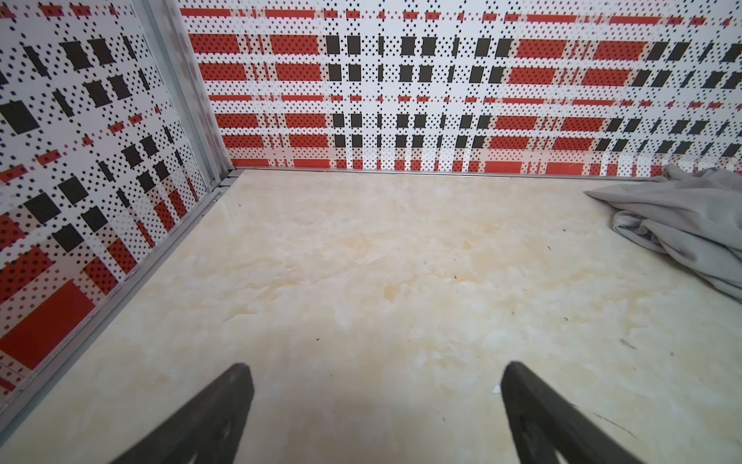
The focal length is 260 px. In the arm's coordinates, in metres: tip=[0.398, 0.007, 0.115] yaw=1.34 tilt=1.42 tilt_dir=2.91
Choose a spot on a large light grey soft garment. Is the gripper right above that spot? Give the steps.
Large light grey soft garment: at (678, 215)
Where the gripper would land: below the image
Error right in the image ≈ 0.341 m
Error up in the image ≈ 0.194 m
Image right, in the arm's axes = (cos(yaw), sin(yaw)) = (cos(1.34), sin(1.34)) = (0.229, 0.973)
Image up, in the arm's axes = (-sin(yaw), cos(yaw)) = (-0.973, 0.229)
Move = error right × image right + error up × image up = 0.341 × (0.229, 0.973) + 0.194 × (-0.973, 0.229) = (-0.111, 0.376) m
New position = tip + move = (0.398, 0.007) + (-0.111, 0.376) = (0.287, 0.383) m
Distance to move = √((-0.111)² + 0.376²) = 0.392 m
Lined up (within 0.02 m)? 0.392 ≥ 0.02, so no
